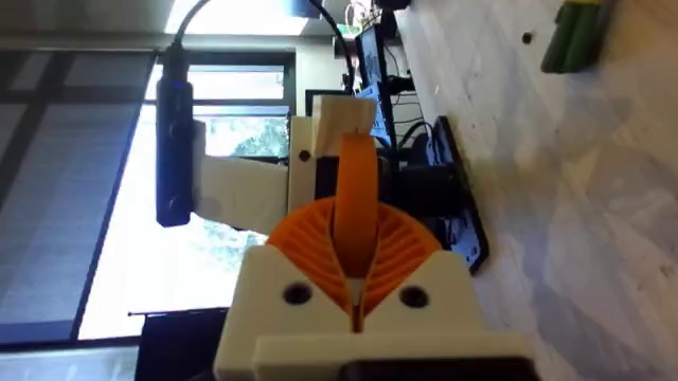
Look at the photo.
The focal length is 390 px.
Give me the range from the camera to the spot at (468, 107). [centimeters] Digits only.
43.5

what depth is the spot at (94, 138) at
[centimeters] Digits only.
260.7

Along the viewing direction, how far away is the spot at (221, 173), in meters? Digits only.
0.351

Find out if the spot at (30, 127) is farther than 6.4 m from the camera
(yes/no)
No

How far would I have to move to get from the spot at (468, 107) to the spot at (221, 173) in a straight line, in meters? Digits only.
0.275

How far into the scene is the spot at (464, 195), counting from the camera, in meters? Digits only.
0.432

